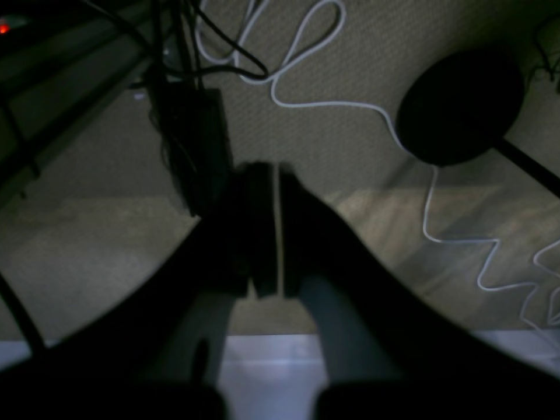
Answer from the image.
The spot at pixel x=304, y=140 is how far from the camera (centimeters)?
Around 56.2 cm
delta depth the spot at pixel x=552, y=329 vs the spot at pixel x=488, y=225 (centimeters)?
Around 24.5 cm
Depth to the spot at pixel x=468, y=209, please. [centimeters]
Around 67.6 cm
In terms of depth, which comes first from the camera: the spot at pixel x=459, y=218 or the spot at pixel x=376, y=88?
The spot at pixel x=376, y=88
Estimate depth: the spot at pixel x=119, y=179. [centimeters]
Around 56.8 cm
